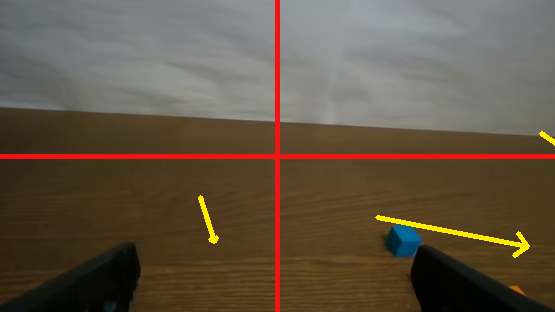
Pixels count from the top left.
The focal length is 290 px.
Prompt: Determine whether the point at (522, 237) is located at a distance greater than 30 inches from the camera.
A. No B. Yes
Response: A. No

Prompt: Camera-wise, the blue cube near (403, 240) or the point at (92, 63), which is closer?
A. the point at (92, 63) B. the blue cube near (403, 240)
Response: B. the blue cube near (403, 240)

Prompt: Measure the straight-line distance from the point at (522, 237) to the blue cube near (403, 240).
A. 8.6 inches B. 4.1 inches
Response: A. 8.6 inches

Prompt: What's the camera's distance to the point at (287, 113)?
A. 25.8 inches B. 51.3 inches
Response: A. 25.8 inches

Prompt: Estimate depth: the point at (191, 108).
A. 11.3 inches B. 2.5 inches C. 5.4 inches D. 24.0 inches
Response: D. 24.0 inches

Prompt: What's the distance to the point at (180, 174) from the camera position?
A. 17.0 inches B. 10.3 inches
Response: A. 17.0 inches

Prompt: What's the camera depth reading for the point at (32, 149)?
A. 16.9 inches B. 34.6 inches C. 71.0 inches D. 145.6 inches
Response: A. 16.9 inches

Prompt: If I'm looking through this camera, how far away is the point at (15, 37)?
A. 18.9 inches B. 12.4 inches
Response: A. 18.9 inches

